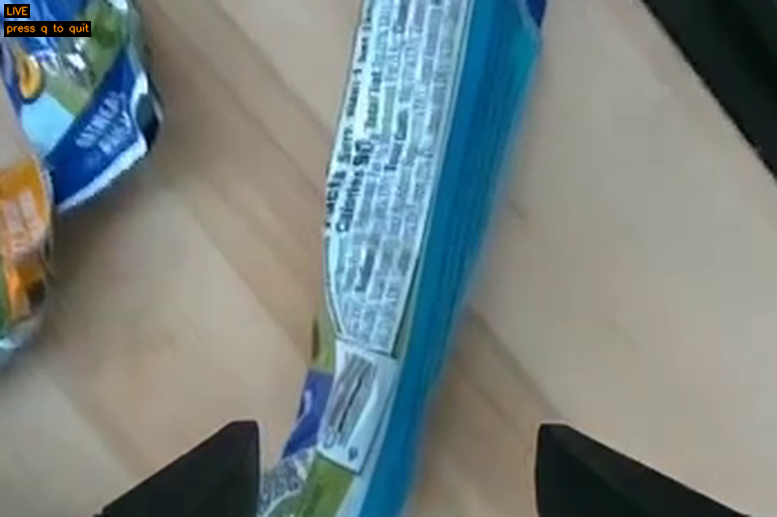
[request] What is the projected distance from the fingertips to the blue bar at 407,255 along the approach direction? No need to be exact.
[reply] About 0.02 meters.
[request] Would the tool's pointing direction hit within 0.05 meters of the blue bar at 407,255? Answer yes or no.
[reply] Yes.
